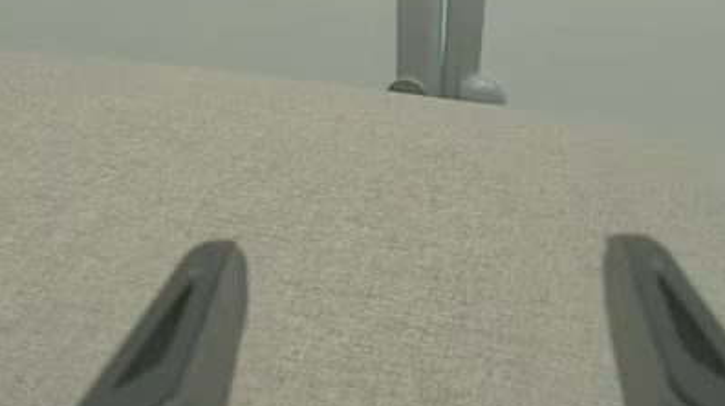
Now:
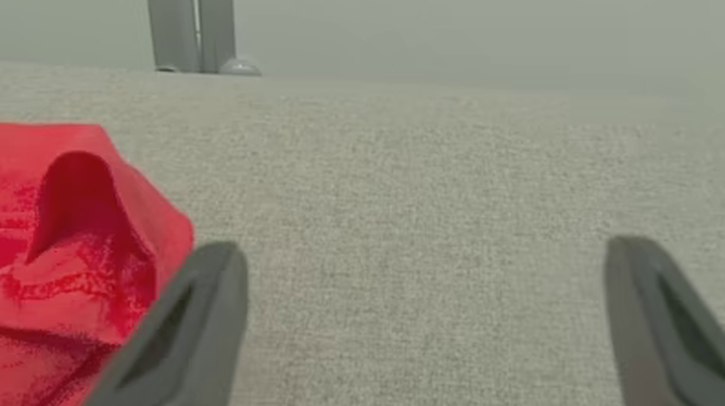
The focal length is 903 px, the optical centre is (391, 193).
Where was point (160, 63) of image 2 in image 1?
[400, 73]
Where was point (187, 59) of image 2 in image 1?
[430, 70]
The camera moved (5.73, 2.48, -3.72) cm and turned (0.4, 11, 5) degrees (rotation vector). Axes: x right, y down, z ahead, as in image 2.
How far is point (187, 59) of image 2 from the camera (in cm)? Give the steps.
In image 1: (430, 70)
Lens distortion: small
With the camera's turn undone = (430, 70) rotated by (-0.4, -11, -5) degrees = (245, 80)
Parallax in x = 245 − 187 = 58 px
Pixels from centre = 245 − 391 = -146 px
Depth = (focal length × move right − pixels from centre × move ahead) / parallax = (903 × 5.73 − (-146) × (-3.72)) / 58 = (5174.19 − 543.12) / 58 = 4631.07 / 58 = 79.8 cm
